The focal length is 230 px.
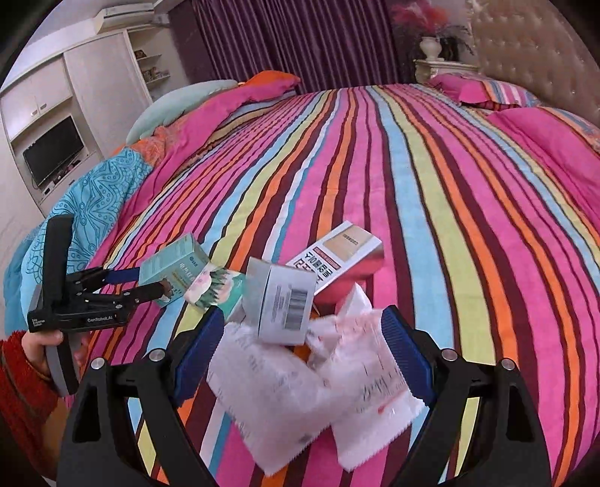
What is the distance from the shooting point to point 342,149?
0.404 meters

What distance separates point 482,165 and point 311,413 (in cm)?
41.2

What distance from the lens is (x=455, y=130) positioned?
389mm

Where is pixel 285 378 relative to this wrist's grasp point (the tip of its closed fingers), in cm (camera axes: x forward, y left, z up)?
(-1.8, 1.1, -3.5)

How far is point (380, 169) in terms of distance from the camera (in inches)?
12.81

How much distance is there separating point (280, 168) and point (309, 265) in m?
0.268

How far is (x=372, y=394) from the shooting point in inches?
4.18

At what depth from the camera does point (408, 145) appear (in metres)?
0.367

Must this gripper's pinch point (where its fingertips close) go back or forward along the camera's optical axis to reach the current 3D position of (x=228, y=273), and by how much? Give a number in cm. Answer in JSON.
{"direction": "forward", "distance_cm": 9.3}

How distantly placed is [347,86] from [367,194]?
2.385 metres

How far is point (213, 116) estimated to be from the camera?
64.3cm

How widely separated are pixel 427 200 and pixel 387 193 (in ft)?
0.177

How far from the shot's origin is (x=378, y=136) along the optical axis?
419 mm

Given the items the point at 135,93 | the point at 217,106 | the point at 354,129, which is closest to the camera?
the point at 354,129

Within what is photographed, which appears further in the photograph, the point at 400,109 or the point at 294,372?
the point at 400,109

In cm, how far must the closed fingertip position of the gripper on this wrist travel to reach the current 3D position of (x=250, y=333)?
4.1

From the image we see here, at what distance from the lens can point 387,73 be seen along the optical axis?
5.817ft

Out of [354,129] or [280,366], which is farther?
[354,129]

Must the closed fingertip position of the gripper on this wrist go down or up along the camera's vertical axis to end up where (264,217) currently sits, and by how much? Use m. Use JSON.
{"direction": "up", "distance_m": 0.076}

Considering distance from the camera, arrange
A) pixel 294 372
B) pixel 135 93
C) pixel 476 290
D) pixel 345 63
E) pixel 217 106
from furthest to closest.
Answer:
1. pixel 345 63
2. pixel 135 93
3. pixel 217 106
4. pixel 476 290
5. pixel 294 372

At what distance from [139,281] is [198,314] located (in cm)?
8.3

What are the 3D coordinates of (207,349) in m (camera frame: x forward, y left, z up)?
(0.086, 0.041, -0.044)

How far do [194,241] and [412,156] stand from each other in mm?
352

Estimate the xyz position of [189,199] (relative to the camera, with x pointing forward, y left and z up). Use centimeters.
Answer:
(43.5, 23.9, 10.0)

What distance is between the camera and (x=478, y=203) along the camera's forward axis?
0.748 feet

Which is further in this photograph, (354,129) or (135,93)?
(135,93)

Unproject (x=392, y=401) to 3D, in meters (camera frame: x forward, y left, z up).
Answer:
(0.102, -0.051, -0.088)
